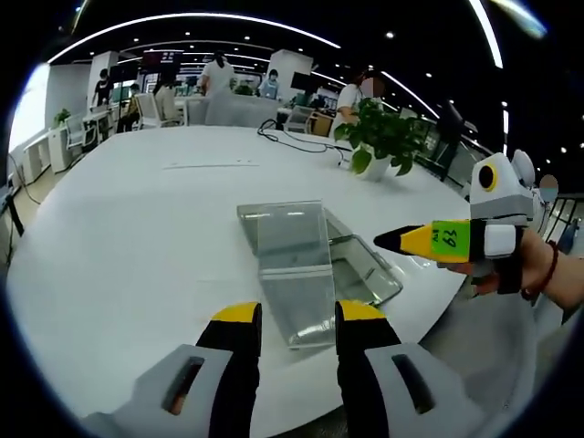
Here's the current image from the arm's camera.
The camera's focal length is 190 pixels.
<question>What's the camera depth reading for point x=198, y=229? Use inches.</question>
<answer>about 11.2 inches</answer>
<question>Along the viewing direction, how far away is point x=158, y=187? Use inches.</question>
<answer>about 13.7 inches</answer>
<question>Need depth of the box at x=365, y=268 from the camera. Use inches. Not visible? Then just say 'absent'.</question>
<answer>about 10.8 inches</answer>
